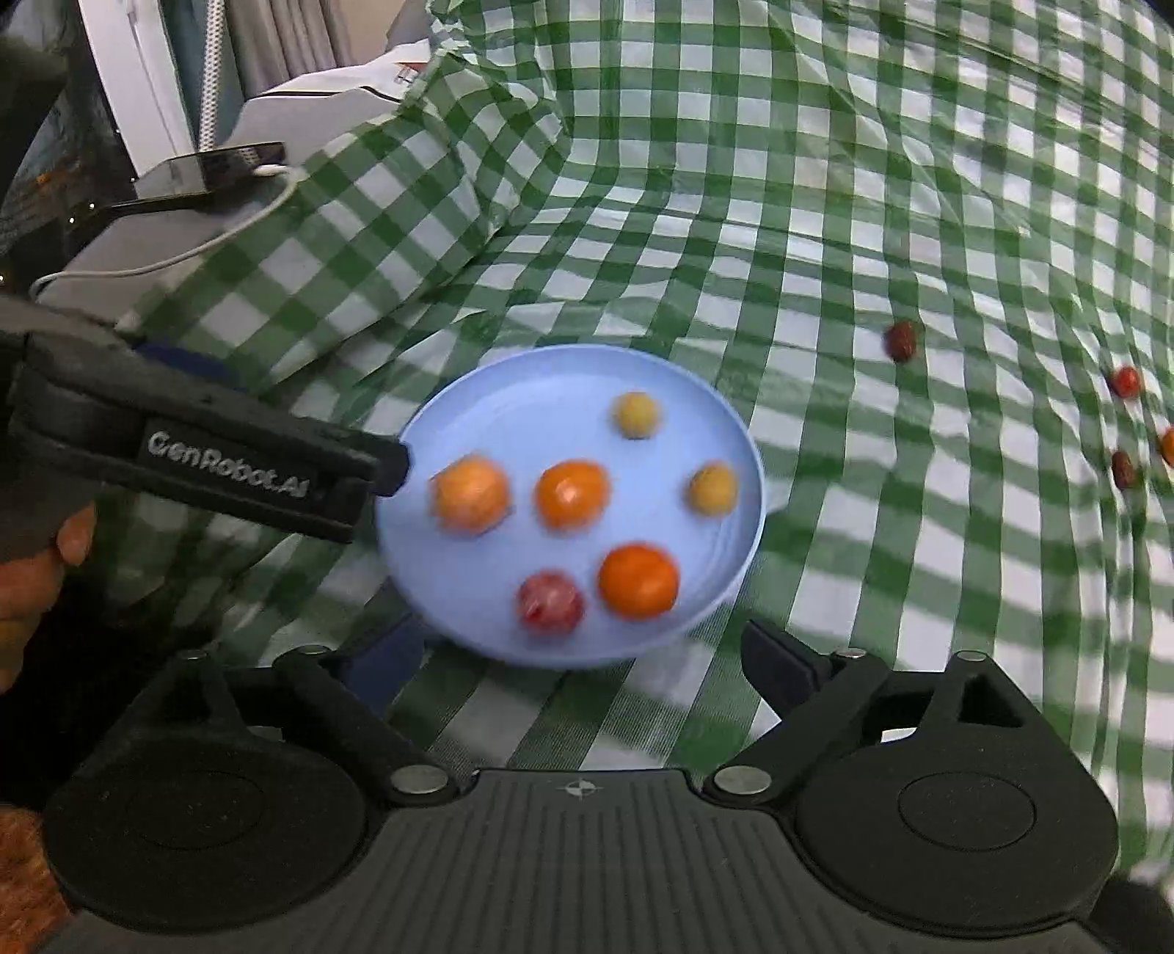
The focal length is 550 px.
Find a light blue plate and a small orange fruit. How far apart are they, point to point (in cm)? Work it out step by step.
Light blue plate: at (532, 412), depth ≈ 32.8 cm
Small orange fruit: at (637, 574), depth ≈ 24.2 cm
Difference in the image plane ≈ 10.1 cm
Depth difference = 32.8 − 24.2 = 8.6 cm
Distance = √(difference in the image plane² + depth difference²) = √(10.1² + 8.6²) = 13.3 cm
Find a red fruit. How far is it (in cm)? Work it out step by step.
Position in the image: (552, 604)
Opposite edges: (517, 602), (585, 602)
Apparent span = 585 − 517 = 68 px
Real span ≈ 3.0 cm
Depth = focal length × real span / apparent span = 550 × 3.0 / 68 = 24.3 cm
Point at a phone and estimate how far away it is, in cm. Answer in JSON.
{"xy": [197, 180], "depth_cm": 26.6}
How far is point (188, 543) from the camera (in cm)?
23.2
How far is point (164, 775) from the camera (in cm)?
4.5
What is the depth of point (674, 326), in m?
0.375
